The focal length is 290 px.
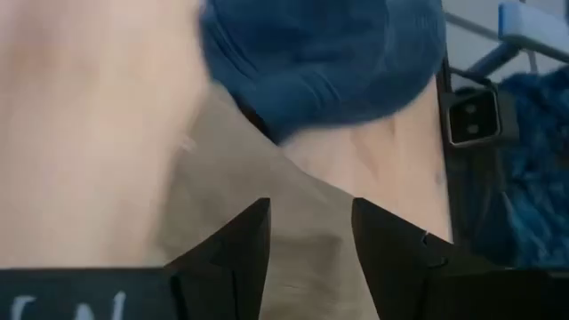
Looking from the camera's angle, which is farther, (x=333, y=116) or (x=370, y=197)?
(x=370, y=197)

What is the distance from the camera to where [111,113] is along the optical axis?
0.184 meters

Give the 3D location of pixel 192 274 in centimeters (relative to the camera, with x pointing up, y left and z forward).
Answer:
(-1.6, 1.4, 4.1)

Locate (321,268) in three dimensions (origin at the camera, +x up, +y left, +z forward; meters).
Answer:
(-0.074, -0.024, 0.203)

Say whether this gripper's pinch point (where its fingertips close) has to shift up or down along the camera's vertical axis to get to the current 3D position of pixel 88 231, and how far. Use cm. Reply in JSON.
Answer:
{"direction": "down", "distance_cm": 2.1}

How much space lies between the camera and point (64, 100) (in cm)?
17.5

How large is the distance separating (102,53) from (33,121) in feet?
0.194

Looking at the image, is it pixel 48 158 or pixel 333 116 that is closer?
pixel 48 158

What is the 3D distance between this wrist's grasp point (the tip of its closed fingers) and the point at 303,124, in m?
0.112

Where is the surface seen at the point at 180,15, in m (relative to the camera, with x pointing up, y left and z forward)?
(0.110, 0.080, 0.214)

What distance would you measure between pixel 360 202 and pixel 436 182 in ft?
0.692

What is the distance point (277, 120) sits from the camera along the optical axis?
202mm

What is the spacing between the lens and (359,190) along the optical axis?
243 mm

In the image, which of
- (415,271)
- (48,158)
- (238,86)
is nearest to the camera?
(415,271)

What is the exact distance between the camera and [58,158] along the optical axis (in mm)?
168

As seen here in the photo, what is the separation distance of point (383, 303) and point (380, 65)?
7.25 inches

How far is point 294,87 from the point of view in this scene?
0.197 metres

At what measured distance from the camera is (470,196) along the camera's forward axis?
275 millimetres

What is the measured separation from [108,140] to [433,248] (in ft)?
0.618

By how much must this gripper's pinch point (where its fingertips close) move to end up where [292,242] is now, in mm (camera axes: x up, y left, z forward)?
(-36, 6, 89)

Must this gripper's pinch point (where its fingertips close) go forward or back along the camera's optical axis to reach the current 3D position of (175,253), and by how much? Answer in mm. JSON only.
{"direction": "forward", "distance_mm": 71}

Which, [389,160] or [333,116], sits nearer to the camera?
[333,116]

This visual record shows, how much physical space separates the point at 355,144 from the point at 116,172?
182mm

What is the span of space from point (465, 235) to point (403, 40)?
0.621 feet

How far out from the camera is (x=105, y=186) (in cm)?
17.4

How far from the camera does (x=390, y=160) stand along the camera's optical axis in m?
0.262

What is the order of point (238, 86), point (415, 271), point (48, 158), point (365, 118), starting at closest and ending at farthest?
1. point (415, 271)
2. point (48, 158)
3. point (238, 86)
4. point (365, 118)
